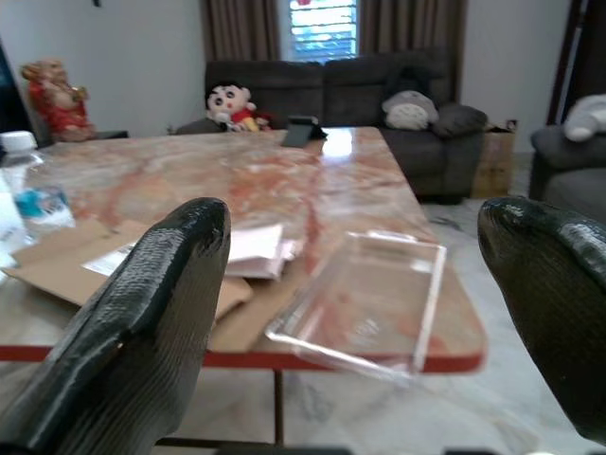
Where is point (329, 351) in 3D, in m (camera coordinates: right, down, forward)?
(0.019, 0.091, 0.272)

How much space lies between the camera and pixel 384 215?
49.9 centimetres

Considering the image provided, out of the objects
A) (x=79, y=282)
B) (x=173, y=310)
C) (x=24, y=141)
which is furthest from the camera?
(x=24, y=141)

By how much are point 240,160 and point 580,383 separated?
781 mm

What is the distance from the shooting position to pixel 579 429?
72 millimetres

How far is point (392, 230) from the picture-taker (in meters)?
0.456

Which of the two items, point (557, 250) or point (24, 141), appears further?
point (24, 141)

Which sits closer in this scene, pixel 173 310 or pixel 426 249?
pixel 173 310

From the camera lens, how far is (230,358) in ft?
0.902

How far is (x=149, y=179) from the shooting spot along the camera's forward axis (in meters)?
0.727

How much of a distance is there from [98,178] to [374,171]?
539mm

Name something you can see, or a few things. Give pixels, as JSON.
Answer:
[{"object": "clear plastic tray", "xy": [365, 301]}]

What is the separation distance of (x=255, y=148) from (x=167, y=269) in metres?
0.872

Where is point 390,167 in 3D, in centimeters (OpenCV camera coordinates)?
(16.0, -10.1, 70.3)

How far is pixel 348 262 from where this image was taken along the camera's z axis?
0.392 metres

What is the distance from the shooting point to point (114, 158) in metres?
0.906

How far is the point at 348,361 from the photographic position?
0.263m
